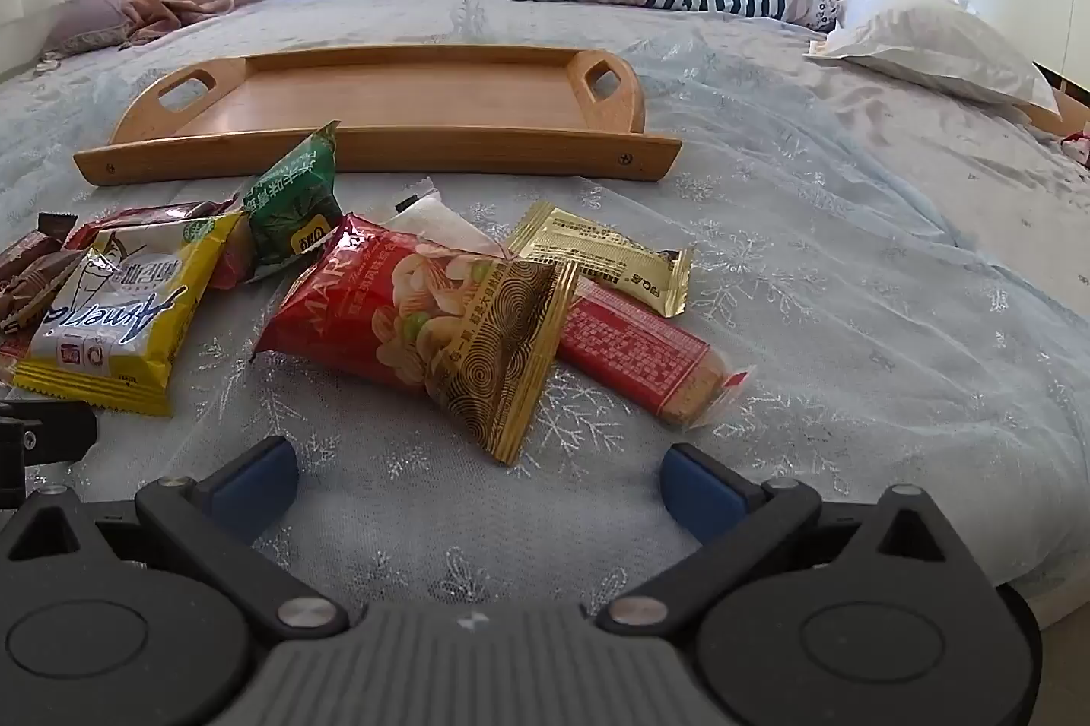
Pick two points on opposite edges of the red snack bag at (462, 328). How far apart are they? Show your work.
Physical size ≈ 7.4 cm
Opposite edges: (317, 263), (548, 367)
Apparent size = √((548 - 317)² + (367 - 263)²) = 253 px
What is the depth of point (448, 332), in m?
0.147
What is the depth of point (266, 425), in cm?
15.7
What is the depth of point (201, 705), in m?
0.038
